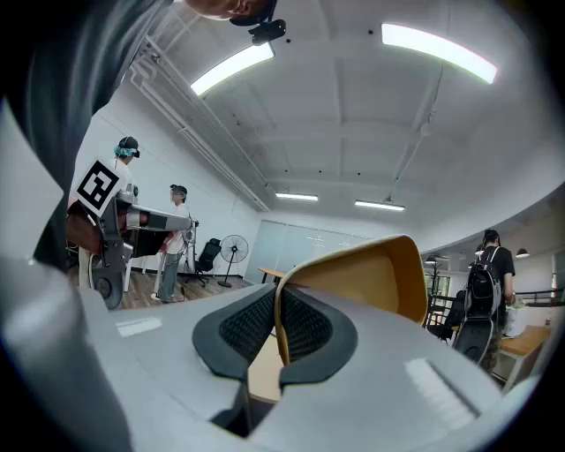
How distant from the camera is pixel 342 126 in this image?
2.217m

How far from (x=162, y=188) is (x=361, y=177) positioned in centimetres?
495.2

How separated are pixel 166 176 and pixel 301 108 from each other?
10.289 feet

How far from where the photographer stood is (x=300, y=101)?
198.1 cm

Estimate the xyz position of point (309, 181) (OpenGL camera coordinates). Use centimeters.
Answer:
(86.6, 129.2, -403.4)

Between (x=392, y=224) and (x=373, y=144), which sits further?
(x=392, y=224)

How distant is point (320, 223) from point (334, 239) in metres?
0.734

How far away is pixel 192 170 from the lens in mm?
2806

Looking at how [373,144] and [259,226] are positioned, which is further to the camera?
[259,226]

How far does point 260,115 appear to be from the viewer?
2.487 meters

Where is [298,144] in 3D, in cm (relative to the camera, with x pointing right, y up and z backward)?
(42.5, 195.0, -303.6)

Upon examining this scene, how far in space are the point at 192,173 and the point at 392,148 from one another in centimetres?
463.6

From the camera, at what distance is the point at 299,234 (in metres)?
4.604

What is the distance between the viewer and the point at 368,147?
7.995 feet

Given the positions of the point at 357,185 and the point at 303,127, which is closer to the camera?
the point at 303,127

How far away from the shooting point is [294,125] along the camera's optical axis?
2.571 m

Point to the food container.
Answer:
(371, 278)

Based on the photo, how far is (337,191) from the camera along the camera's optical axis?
4158mm
